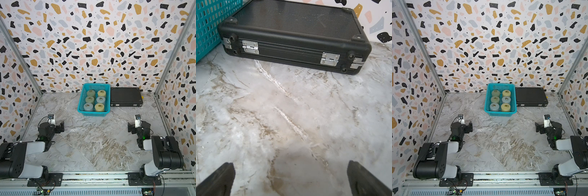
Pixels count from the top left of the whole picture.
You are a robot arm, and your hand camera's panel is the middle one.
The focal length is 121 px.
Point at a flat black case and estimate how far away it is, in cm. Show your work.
Location: (295, 29)
Endpoints: (222, 20), (370, 45)
Size in the image = √((370 - 222)² + (45 - 20)²) = 150 px
True size ≈ 27.9 cm
Distance = focal length × true size / size in the image = 121 × 27.9 / 150 = 22.5 cm
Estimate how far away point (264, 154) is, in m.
0.15
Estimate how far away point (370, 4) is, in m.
0.34
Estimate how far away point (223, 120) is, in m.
0.18
